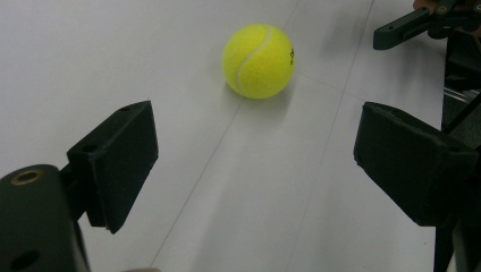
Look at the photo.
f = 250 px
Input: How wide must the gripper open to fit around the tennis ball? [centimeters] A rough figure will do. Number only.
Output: 6
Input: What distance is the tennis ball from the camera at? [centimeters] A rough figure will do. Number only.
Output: 20
